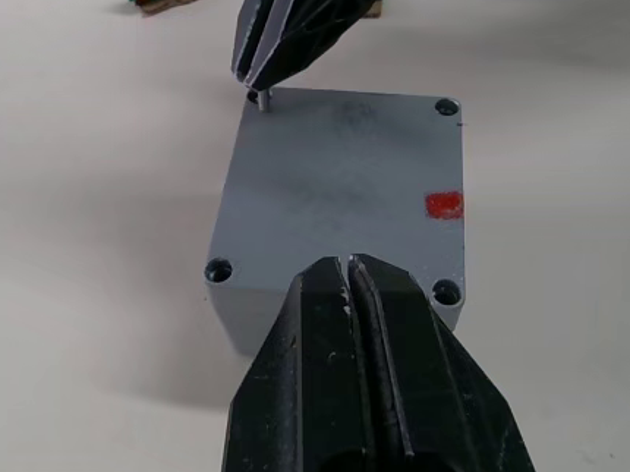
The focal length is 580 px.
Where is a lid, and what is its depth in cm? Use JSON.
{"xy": [347, 192], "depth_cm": 16.5}
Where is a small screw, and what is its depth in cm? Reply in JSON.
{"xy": [261, 103], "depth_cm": 17.9}
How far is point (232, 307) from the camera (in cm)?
16.4
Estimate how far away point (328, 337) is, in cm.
6.9
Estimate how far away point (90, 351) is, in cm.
21.2
